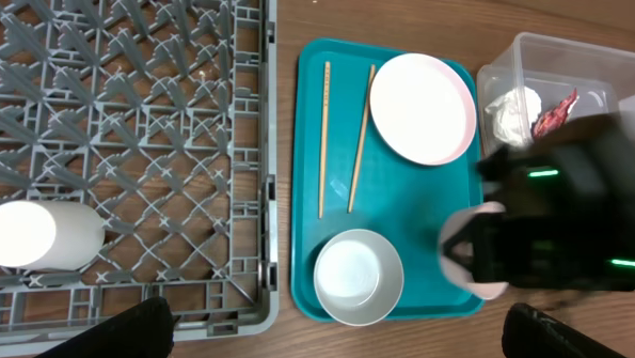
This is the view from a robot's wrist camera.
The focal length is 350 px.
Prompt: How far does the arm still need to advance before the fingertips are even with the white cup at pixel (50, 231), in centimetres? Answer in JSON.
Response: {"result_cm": 18.8}

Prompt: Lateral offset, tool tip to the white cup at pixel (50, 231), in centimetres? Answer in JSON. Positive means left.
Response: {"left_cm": 25.7}

